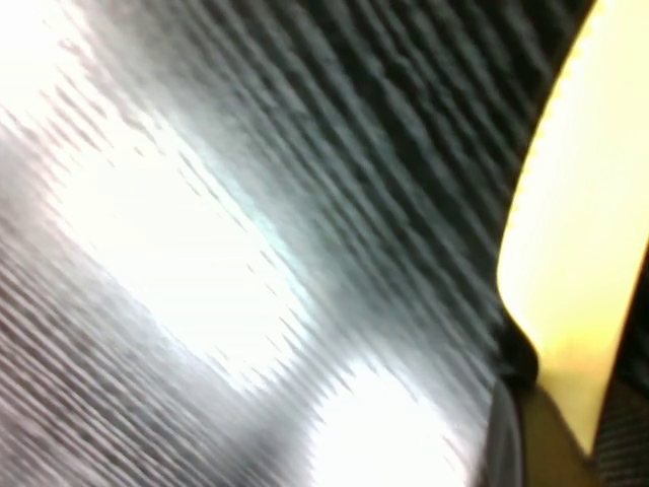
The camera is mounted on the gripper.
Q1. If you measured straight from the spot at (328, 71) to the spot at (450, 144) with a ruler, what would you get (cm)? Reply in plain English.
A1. Around 2.5 centimeters, point to point.

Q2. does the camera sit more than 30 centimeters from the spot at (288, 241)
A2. no

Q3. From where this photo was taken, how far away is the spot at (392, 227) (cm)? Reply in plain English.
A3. It's roughly 12.0 centimeters from the lens.

